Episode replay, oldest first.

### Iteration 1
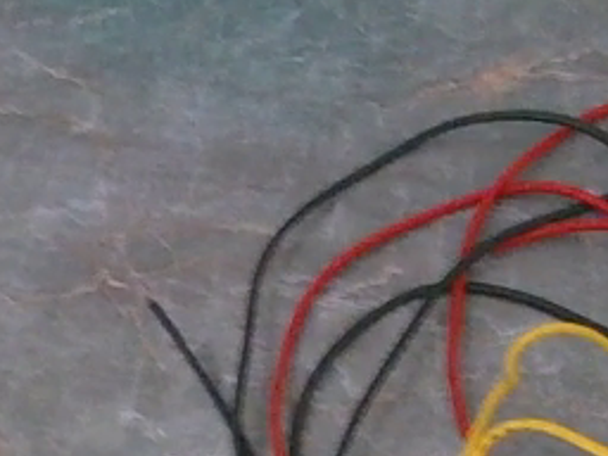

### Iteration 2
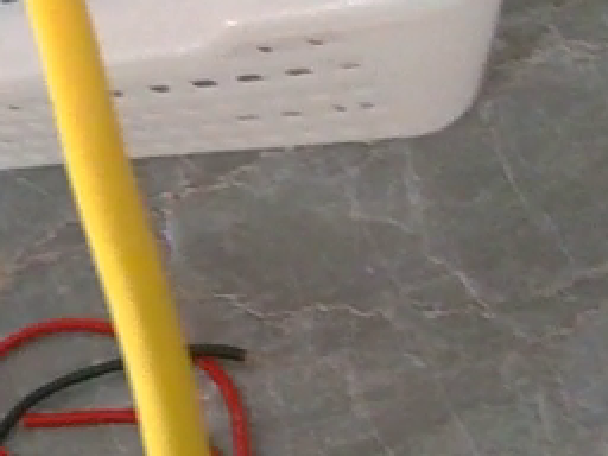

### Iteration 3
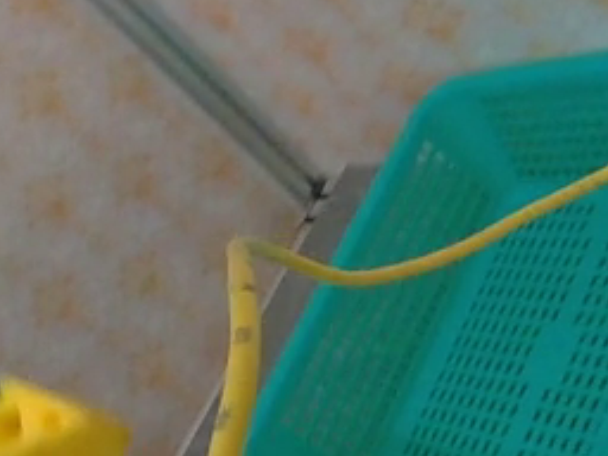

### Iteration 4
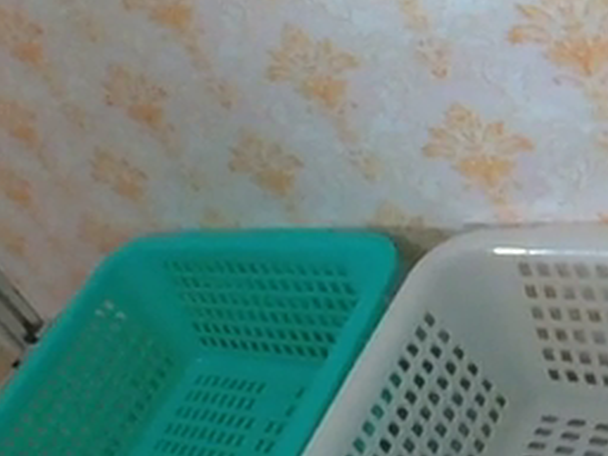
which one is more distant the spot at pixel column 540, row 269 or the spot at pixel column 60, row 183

The spot at pixel column 60, row 183

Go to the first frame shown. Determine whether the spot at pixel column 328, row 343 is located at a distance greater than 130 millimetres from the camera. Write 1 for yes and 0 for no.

1

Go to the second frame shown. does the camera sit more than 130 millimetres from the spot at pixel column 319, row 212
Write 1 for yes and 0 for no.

1

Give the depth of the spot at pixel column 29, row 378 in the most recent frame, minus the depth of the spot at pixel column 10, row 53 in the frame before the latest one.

-178 millimetres

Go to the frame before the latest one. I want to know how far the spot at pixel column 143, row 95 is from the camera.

894 millimetres

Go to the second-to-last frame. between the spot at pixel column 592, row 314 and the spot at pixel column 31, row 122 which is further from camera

The spot at pixel column 31, row 122

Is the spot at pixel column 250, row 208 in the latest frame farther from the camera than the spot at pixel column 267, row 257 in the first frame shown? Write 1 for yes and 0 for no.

1

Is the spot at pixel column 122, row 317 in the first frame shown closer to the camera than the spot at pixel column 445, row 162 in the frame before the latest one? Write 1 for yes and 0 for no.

1

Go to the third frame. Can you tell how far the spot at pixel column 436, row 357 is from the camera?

710 millimetres

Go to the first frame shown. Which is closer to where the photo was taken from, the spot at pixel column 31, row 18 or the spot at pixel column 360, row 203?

The spot at pixel column 360, row 203

